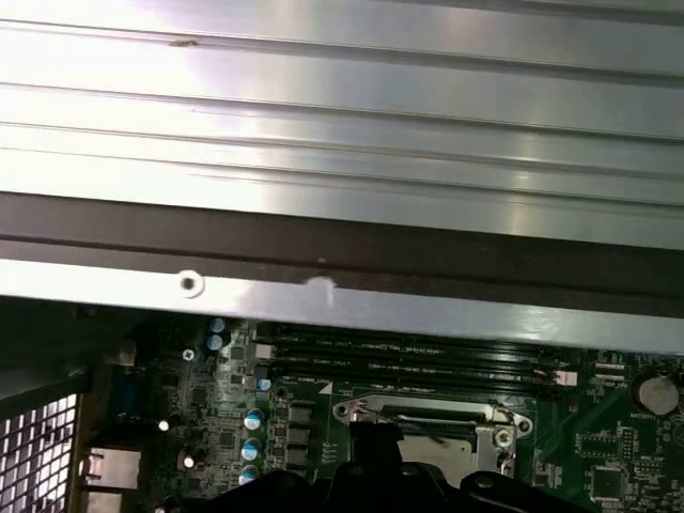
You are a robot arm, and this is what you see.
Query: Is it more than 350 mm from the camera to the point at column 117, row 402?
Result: no
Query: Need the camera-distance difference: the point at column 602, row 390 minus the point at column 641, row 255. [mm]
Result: 146 mm
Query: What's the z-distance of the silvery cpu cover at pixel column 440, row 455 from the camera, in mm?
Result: 209 mm
